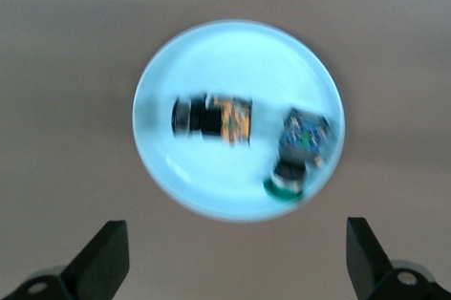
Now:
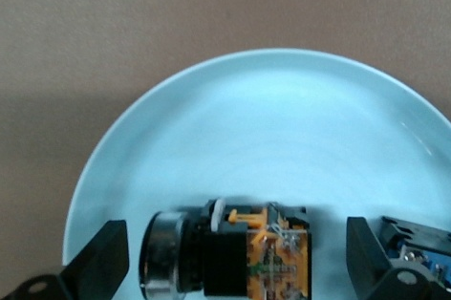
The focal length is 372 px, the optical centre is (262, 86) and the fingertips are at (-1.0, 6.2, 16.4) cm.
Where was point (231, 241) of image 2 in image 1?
[214, 112]
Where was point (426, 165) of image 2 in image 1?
[313, 82]
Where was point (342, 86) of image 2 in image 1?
[273, 41]
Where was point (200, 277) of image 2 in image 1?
[199, 126]
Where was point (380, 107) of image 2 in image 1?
[292, 53]
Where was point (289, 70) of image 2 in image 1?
[246, 31]
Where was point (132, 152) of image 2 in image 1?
[164, 68]
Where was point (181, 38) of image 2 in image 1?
[190, 9]
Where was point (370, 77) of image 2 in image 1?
[287, 39]
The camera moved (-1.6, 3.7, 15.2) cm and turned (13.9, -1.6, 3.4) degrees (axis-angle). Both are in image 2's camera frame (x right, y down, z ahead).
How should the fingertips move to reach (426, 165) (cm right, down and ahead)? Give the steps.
Match in image 1: (313, 82)
Lens distortion: small
Without the rotation = (313, 82) rotated by (-13.9, 1.6, -3.4) degrees = (328, 170)
Disparity in x = 328 - 426 = -98 px
Pixels from centre = 328 - 262 = 66 px
Depth = (focal length * move right - pixels from centre * move ahead) / disparity = (372 * (-1.6) - 66 * 15.2) / (-98) = (-595.2 - 1003.2) / (-98) = -1598.4 / (-98) = 16.3 cm
Right of the camera = (x - centre x) * depth / focal length = (426 - 262) * 16.3 / 372 = 7.2 cm
Down from the camera = (y - centre y) * depth / focal length = (165 - 86) * 16.3 / 372 = 3.5 cm
From the fingertips = (right, down, depth) - fingertips = (7.2, 3.5, 16.3) - (-1.0, 6.2, 16.4) = (8.2, -2.7, -0.1) cm
Between the fingers? no
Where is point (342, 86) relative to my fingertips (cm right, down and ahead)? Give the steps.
Match in image 1: (273, 41)
Lens distortion: small
Without the rotation = (273, 41) rotated by (-13.9, 1.6, -3.4) degrees = (283, 131)
Disparity in x = 283 - 342 = -59 px
Pixels from centre = 283 - 262 = 21 px
Depth = (focal length * move right - pixels from centre * move ahead) / disparity = (372 * (-1.6) - 21 * 15.2) / (-59) = (-595.2 - 319.2) / (-59) = -914.4 / (-59) = 15.5 cm
Right of the camera = (x - centre x) * depth / focal length = (342 - 262) * 15.5 / 372 = 3.3 cm
Down from the camera = (y - centre y) * depth / focal length = (86 - 86) * 15.5 / 372 = 0.0 cm
From the fingertips = (right, down, depth) - fingertips = (3.3, 0.0, 15.5) - (-1.0, 6.2, 16.4) = (4.3, -6.2, -0.9) cm
Between the fingers? no
